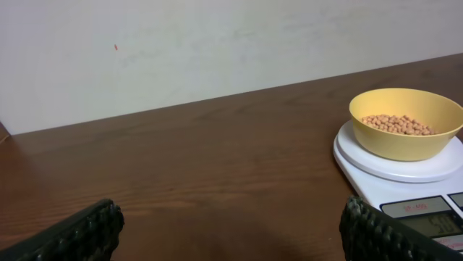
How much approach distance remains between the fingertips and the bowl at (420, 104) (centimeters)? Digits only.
22.9

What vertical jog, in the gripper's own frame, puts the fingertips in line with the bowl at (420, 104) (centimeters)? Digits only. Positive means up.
-3.5

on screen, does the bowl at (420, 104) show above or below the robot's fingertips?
above

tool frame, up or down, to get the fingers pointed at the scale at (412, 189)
down

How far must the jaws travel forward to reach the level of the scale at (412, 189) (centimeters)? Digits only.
13.2

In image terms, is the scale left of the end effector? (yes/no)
no

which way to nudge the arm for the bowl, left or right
right

